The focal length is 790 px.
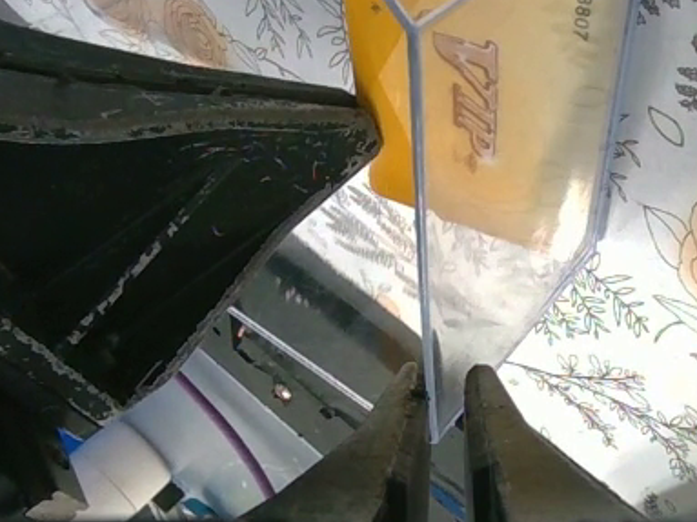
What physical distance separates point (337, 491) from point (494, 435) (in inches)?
1.03

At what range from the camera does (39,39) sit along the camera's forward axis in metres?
0.146

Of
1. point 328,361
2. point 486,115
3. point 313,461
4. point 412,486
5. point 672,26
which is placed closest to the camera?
point 412,486

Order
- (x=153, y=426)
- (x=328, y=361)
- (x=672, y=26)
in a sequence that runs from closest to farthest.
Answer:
(x=672, y=26) → (x=328, y=361) → (x=153, y=426)

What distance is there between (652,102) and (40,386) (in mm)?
122

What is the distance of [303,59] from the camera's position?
0.211 m

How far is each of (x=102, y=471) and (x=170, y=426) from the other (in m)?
0.130

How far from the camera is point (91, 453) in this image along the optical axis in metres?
0.720

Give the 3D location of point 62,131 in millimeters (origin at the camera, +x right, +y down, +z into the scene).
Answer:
(-42, -19, 124)

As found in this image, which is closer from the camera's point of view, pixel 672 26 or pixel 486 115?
pixel 672 26

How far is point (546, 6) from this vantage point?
0.136 meters

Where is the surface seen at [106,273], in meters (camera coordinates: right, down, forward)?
(-0.044, 0.002, 0.151)

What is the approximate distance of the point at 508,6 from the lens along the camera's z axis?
14.0 cm

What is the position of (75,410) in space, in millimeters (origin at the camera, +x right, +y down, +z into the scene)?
(-50, 28, 153)

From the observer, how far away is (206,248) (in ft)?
0.533

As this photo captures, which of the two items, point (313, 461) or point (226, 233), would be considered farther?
point (313, 461)

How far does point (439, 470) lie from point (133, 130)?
222 millimetres

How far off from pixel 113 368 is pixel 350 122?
0.068 m

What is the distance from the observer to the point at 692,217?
0.497 feet

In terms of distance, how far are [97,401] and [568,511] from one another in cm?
10.4

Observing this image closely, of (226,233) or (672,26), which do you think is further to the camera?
(226,233)

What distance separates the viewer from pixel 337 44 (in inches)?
7.73

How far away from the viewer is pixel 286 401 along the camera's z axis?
376 millimetres
